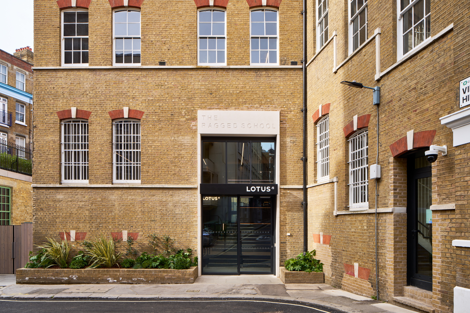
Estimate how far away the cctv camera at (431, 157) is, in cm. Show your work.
Edge pixels: (424, 155), (437, 155)
True size ≈ 24.4 cm
Apparent size = 437 - 424 = 13 px
Focal length ≈ 370 px
Depth = focal length · true size / apparent size = 370 · 24.4 / 13 = 694.5 cm
